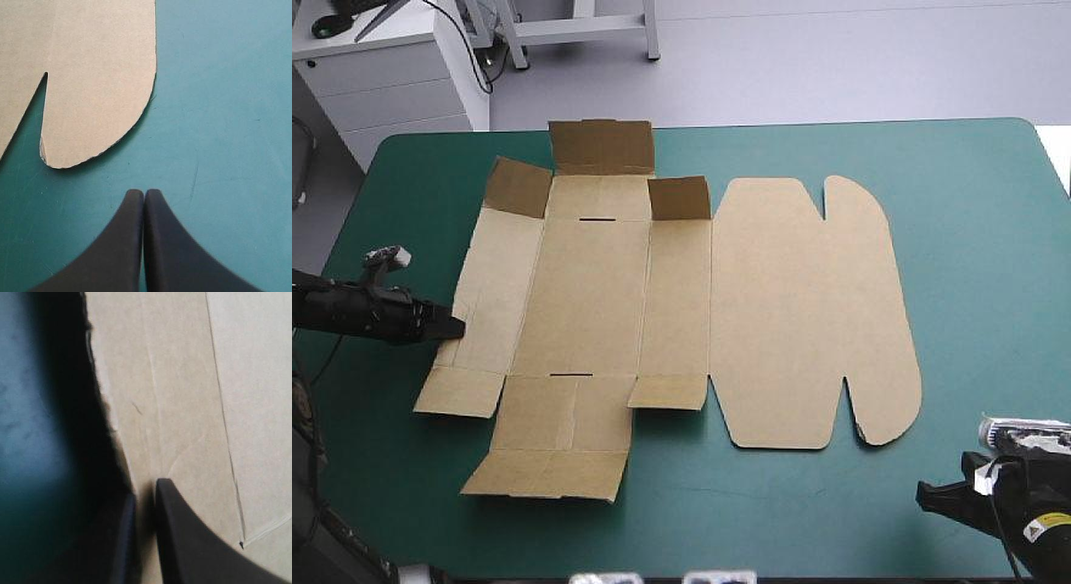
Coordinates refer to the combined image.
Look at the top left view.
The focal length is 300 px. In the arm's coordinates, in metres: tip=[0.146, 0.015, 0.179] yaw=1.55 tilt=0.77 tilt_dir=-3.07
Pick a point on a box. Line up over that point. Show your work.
Box: pixel (37, 49)
Going straight down, the gripper lands at: (153, 233)
Offset right in the picture ≈ -0.109 m
Offset up in the picture ≈ 0.165 m
Picture right, in the arm's axes = (cos(yaw), sin(yaw)) = (cos(1.55), sin(1.55)) = (0.021, 1.000)
Picture up, in the arm's axes = (-sin(yaw), cos(yaw)) = (-1.000, 0.021)
Move = offset right * picture right + offset up * picture up = -0.109 * (0.021, 1.000) + 0.165 * (-1.000, 0.021) = (-0.167, -0.106) m
New position = tip + move = (0.146, 0.015) + (-0.167, -0.106) = (-0.021, -0.091) m
Distance to move = sqrt((-0.167)^2 + (-0.106)^2) = 0.198 m
Already lined up (within 0.02 m)? 0.198 >= 0.02, so no
